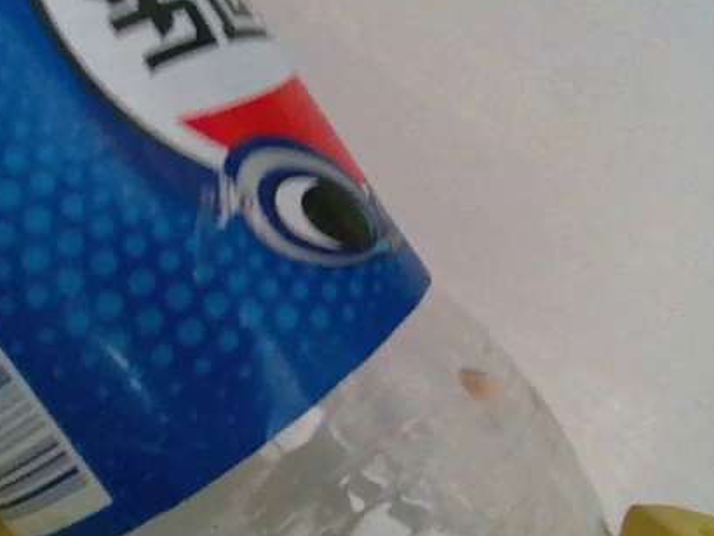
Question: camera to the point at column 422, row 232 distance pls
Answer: 12.7 cm

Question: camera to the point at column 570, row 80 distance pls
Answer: 14.1 cm

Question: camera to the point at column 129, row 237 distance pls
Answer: 6.4 cm

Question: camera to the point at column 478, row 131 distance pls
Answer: 13.3 cm

